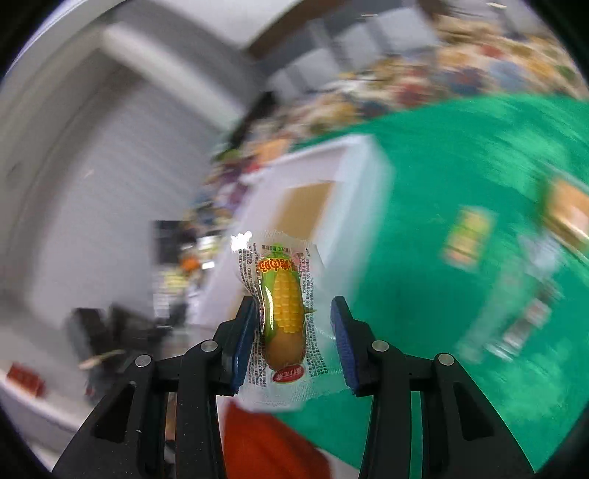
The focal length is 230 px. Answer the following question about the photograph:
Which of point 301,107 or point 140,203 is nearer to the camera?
point 301,107

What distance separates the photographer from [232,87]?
4.777ft

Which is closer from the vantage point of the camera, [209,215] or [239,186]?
[239,186]

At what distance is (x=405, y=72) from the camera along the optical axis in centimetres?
71.5

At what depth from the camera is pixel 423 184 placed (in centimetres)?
39.9

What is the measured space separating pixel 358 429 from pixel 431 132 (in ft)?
2.100

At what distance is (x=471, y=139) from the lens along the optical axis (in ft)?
1.116

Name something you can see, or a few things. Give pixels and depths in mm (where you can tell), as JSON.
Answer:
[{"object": "clear-wrapped corn candy", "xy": [283, 309]}, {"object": "bread pack", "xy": [569, 210]}, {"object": "green cloth", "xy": [423, 165], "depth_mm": 414}, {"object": "yellow packet", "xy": [468, 239], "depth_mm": 292}]

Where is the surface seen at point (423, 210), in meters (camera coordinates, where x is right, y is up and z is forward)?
(0.250, 0.063, 0.378)

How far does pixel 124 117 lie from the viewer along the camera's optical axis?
1.767 m

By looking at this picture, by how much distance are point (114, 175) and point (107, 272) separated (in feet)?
3.947

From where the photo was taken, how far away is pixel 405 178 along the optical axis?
17.29 inches

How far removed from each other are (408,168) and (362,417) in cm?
50.0

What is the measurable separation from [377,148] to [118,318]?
3122 millimetres

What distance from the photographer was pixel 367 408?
27.9 cm

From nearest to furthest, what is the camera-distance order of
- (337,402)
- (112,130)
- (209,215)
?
(337,402)
(209,215)
(112,130)

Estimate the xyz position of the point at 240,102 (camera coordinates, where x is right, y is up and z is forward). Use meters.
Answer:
(-0.419, 1.149, 1.564)

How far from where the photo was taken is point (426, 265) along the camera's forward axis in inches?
13.14
